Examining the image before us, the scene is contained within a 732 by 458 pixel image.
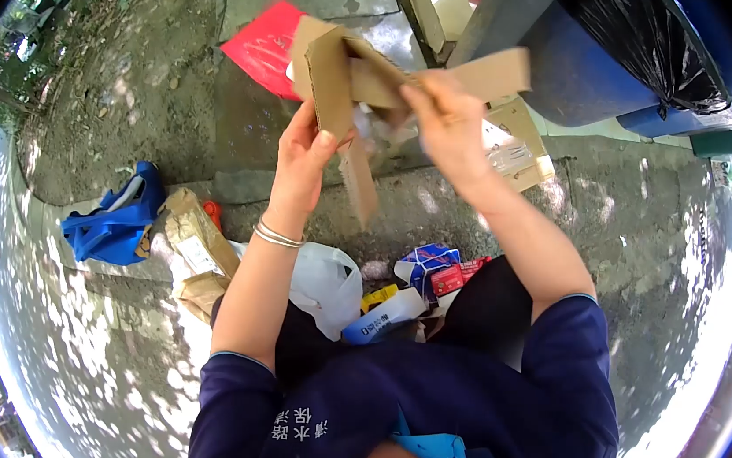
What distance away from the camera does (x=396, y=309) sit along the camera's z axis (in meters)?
0.521

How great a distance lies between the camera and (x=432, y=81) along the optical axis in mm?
229

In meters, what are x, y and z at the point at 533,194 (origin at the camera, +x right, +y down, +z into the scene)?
(0.454, -0.094, 0.631)

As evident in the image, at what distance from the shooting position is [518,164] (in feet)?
1.673

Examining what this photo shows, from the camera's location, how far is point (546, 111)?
1.864 ft

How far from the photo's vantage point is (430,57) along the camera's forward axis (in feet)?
2.030

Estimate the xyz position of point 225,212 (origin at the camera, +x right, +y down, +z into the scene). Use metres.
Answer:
(-0.351, -0.043, 0.617)

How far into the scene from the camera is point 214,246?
541 mm

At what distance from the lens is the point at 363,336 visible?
0.499m

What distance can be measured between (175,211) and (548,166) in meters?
0.861

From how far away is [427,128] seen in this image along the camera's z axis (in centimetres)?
24.9

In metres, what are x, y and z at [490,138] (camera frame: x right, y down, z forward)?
(0.268, -0.194, 0.518)

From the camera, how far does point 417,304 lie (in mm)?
526
